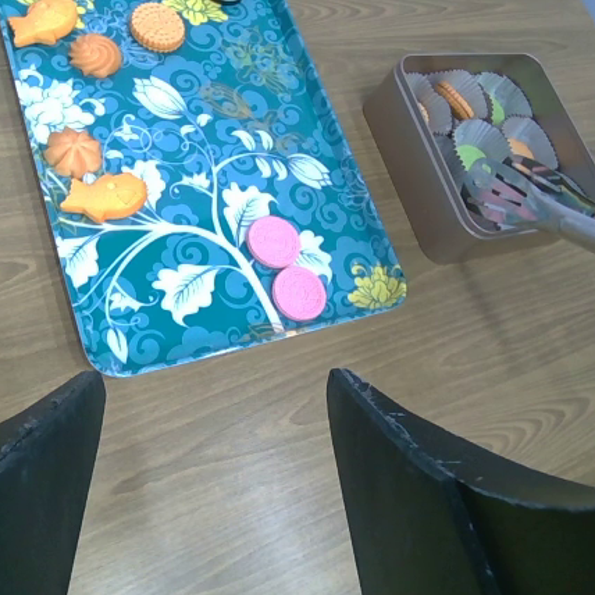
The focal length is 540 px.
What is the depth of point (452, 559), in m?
0.071
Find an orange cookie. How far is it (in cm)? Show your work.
Location: (157, 28)
Edge pixels: (131, 27), (184, 27)
Span in pixels = 184 − 131 = 53 px
Actual span ≈ 4.6 cm
Distance from the camera = focal length × actual span ÷ span in pixels = 540 × 4.6 ÷ 53 = 46.9 cm
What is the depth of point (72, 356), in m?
0.363
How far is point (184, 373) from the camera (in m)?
0.382
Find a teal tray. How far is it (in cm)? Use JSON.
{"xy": [225, 123], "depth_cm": 46.0}
